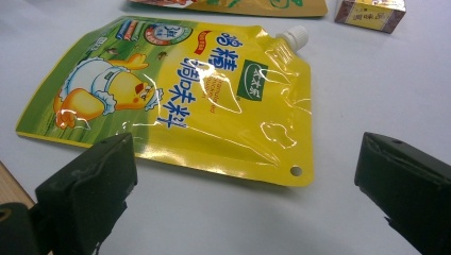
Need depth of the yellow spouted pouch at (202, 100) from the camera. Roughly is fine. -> Roughly 16 centimeters.
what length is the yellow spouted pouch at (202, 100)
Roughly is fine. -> Roughly 20 centimeters.
